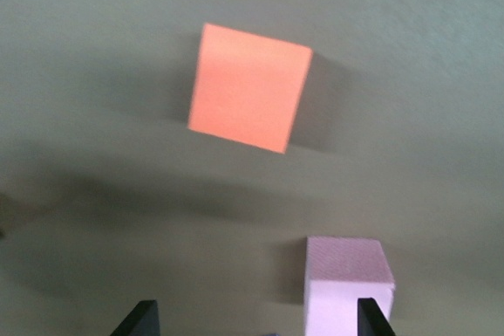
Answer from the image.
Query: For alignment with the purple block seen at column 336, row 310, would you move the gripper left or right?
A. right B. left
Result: A. right
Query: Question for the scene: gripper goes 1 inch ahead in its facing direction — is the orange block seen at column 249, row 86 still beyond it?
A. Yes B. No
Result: A. Yes
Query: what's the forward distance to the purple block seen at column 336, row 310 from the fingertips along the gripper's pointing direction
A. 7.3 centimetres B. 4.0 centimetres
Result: A. 7.3 centimetres
